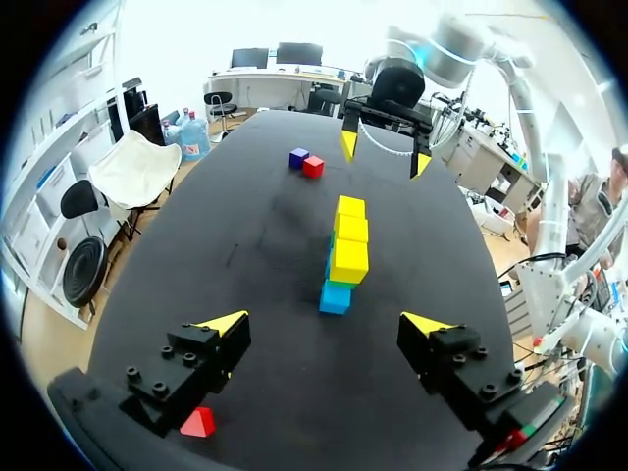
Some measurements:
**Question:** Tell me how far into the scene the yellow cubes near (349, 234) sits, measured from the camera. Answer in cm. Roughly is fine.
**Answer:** 20 centimeters

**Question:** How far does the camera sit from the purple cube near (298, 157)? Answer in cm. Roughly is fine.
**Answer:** 40 centimeters

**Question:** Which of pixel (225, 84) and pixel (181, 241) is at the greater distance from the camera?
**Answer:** pixel (225, 84)

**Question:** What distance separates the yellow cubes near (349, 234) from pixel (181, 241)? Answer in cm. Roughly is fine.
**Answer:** 25 centimeters

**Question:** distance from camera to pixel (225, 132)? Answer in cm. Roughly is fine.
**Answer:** 195 centimeters

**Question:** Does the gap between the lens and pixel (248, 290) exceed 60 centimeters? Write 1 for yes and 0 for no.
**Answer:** 0

